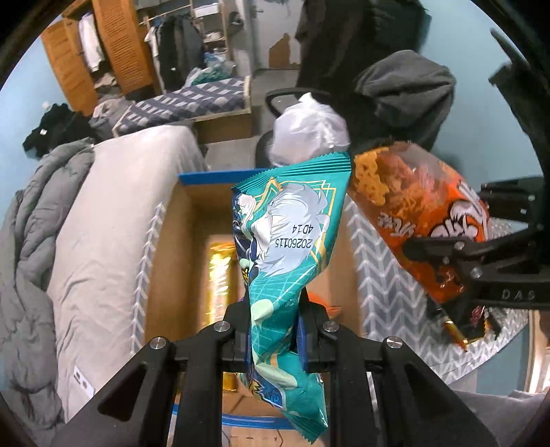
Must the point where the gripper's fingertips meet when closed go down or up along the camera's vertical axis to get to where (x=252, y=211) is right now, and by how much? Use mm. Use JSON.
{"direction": "up", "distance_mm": 47}

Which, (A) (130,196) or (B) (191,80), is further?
(B) (191,80)

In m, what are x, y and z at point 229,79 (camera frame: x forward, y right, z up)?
(1.373, -0.363, 1.249)

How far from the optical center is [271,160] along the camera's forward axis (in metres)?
0.677

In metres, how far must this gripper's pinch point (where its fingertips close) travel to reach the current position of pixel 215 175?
0.199

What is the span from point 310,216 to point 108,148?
1409mm

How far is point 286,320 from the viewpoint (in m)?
0.092

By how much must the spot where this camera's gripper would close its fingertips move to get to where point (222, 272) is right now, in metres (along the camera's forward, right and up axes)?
(0.161, -0.072, -0.023)

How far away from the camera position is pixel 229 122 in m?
1.362

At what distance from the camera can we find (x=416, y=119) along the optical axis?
400 mm

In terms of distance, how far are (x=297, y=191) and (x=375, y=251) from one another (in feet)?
0.887

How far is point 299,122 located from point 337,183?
1.843 ft

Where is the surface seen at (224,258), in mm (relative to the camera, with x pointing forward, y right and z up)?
(303, -72, -39)

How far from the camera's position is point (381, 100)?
0.445 meters

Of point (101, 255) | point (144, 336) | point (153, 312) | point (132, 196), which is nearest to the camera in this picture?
point (144, 336)

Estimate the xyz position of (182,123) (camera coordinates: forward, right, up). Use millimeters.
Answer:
(1215, -624, 739)

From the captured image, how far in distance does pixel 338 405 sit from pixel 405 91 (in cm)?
62.9

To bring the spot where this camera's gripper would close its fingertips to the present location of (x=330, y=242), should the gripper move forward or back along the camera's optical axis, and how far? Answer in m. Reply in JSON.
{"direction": "back", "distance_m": 0.034}

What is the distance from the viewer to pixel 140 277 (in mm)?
316

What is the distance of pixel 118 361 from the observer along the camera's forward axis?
1.444ft

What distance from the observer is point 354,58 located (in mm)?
657

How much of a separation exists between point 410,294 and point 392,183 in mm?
269

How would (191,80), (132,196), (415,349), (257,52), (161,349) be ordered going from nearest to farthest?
(161,349), (415,349), (132,196), (191,80), (257,52)

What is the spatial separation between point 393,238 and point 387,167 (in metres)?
0.050

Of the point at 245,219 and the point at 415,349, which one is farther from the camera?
the point at 415,349

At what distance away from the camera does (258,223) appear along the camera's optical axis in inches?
4.69

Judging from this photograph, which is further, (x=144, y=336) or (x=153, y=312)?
(x=153, y=312)
